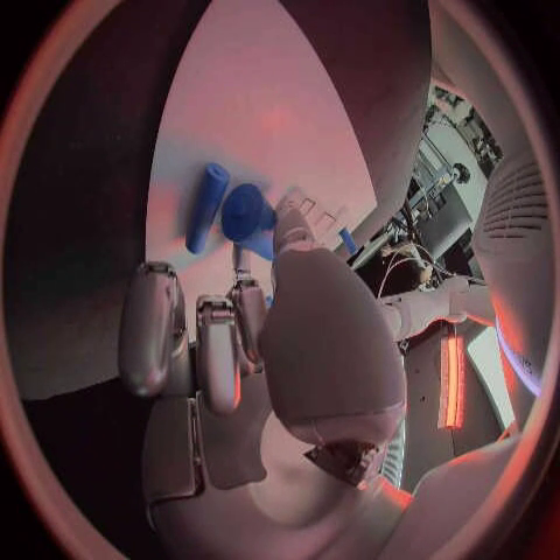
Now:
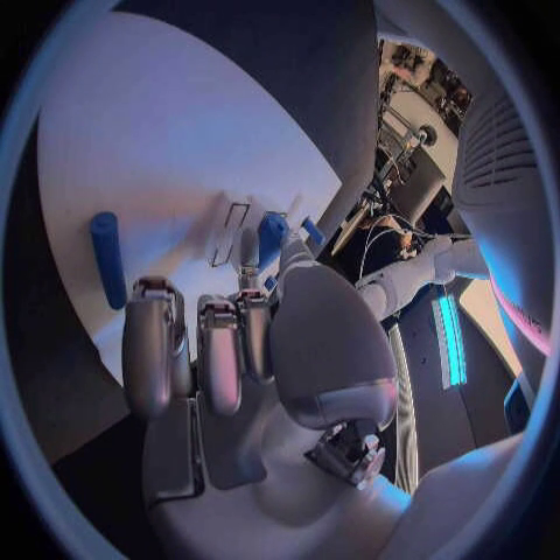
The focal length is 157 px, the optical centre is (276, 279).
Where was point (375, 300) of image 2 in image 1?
[390, 320]
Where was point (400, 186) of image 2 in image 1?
[428, 219]
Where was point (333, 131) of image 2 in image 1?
[381, 158]
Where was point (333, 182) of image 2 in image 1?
[371, 201]
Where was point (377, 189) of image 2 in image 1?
[405, 216]
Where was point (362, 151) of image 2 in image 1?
[399, 179]
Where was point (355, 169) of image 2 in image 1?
[390, 194]
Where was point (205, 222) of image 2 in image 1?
[278, 205]
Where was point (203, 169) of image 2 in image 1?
[292, 163]
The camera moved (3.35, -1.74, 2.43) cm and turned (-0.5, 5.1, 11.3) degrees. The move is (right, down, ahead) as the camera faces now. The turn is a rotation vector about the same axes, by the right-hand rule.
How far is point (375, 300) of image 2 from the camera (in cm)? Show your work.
Same point in image 1: (390, 320)
Lens distortion: too large to triangulate
Estimated depth ~ 35.2 cm
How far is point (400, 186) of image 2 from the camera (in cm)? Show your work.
Same point in image 1: (428, 219)
Lens distortion: too large to triangulate
Estimated depth ~ 105.0 cm
